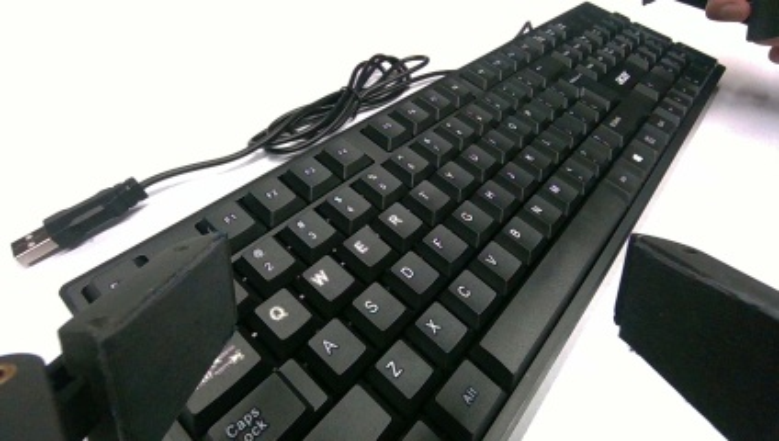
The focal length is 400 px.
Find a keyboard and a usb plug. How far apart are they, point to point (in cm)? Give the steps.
Keyboard: at (429, 237), depth ≈ 15.4 cm
Usb plug: at (68, 226), depth ≈ 14.6 cm
Offset across the image ≈ 13.4 cm
Depth offset = 15.4 − 14.6 = 0.8 cm
Total distance = √(offset across the image² + depth offset²) = √(13.4² + 0.8²) = 13.4 cm
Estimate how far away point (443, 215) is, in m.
0.167
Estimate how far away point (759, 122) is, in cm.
28.7
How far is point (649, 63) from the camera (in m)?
0.296
